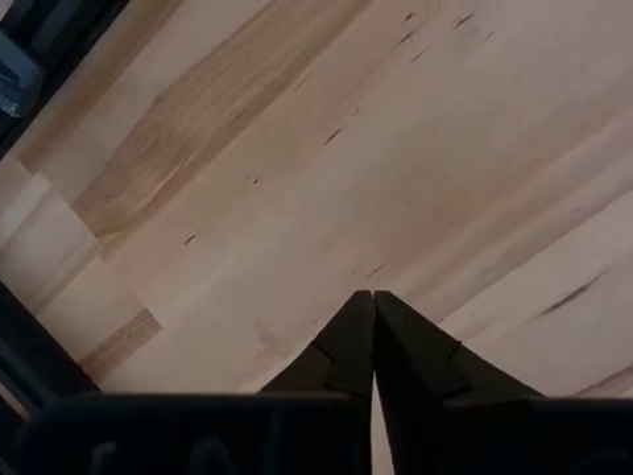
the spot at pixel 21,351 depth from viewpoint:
20.7 cm
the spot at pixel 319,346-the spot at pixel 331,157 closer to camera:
the spot at pixel 319,346
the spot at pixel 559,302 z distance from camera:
16.3 cm
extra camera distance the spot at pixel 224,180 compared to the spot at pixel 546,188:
2.9 cm
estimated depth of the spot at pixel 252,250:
18.8 cm
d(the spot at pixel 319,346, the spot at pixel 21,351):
19.6 cm
